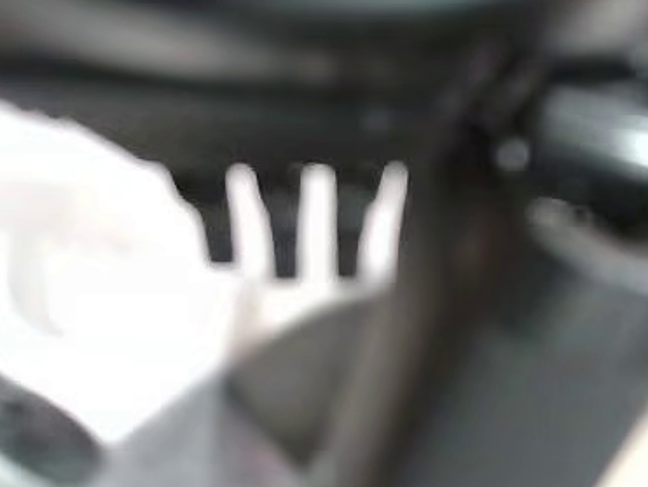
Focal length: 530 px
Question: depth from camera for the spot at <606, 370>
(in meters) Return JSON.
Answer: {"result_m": 0.054}

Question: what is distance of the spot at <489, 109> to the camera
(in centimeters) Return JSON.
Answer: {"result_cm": 5.5}

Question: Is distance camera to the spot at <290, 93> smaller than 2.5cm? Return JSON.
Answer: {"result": false}

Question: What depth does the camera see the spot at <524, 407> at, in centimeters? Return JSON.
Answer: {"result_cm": 5.9}

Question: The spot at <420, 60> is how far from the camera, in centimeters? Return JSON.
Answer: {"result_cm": 5.0}

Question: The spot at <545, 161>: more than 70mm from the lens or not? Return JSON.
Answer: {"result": false}

